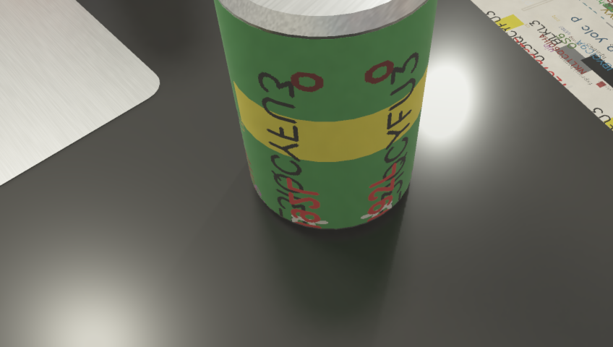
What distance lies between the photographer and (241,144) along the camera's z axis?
284 mm

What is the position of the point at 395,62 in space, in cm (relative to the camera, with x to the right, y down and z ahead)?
(2.8, -3.4, 18.3)

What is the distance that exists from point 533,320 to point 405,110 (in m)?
0.094

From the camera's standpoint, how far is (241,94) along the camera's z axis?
8.17 inches

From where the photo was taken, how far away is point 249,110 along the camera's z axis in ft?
0.687

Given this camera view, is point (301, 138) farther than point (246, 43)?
Yes

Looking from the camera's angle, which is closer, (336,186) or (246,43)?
(246,43)

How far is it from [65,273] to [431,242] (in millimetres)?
153

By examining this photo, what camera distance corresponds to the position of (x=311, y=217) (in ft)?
0.793

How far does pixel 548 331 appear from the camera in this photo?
220mm

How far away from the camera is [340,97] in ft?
0.611

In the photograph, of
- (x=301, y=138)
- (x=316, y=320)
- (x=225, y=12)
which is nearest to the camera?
(x=225, y=12)

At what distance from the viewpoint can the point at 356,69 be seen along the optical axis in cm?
17.8

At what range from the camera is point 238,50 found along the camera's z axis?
7.38 inches

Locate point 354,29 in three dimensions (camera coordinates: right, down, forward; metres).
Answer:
(0.014, -0.041, 0.167)

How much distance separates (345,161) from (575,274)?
105 millimetres

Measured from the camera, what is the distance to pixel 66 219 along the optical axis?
0.263 m

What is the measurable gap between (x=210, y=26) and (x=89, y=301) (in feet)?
0.569

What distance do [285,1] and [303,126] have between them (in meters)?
0.044

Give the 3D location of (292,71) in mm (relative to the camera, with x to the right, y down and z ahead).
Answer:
(-4, -31, 179)

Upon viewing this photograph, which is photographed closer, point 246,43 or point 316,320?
point 246,43

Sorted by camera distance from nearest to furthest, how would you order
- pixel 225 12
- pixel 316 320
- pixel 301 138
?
pixel 225 12
pixel 301 138
pixel 316 320
